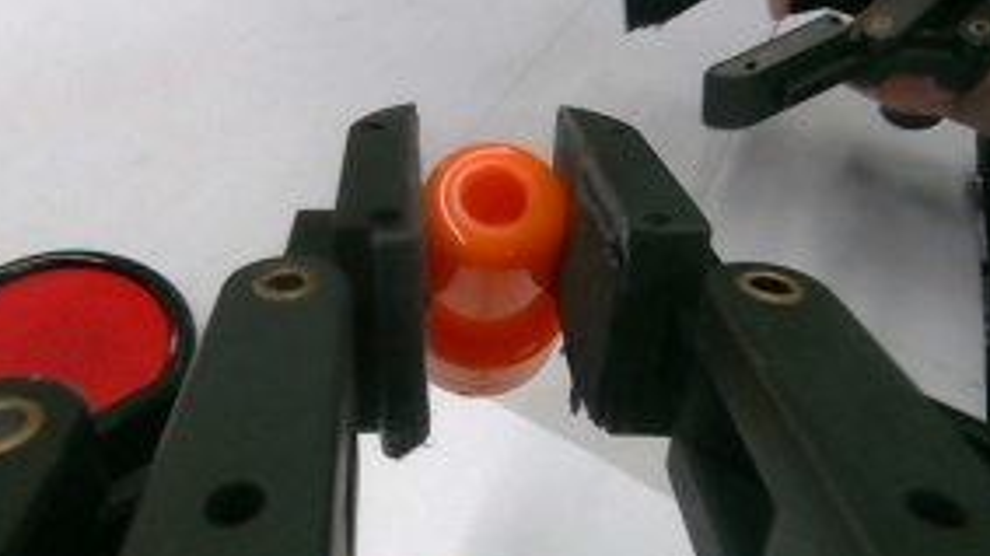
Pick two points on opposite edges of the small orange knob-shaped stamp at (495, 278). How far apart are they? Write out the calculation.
True span: about 3.5 cm
Opposite edges: (495, 145), (495, 393)
Span in the image = 393 - 145 = 248 px
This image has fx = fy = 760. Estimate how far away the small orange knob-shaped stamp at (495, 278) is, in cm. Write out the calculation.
Depth = focal length * true span / span in the image = 760 * 3.5 / 248 = 10.7 cm
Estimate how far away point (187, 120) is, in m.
0.282
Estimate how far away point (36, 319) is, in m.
0.197
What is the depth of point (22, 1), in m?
0.319
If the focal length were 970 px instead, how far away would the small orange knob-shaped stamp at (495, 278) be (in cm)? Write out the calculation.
Depth = focal length * true span / span in the image = 970 * 3.5 / 248 = 13.7 cm
